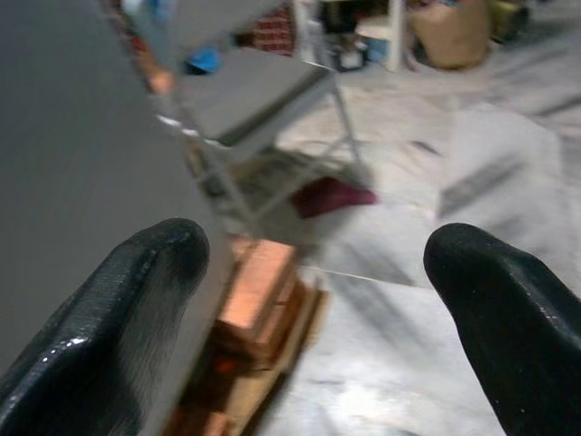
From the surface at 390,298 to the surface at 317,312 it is 17.6 cm.
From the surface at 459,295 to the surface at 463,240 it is 1.3 cm.
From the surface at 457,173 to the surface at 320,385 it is 72.4 cm.
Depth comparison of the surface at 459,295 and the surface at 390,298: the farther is the surface at 390,298.
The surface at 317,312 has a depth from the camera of 88.6 cm.
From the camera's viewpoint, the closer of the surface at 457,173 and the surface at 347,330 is the surface at 347,330.
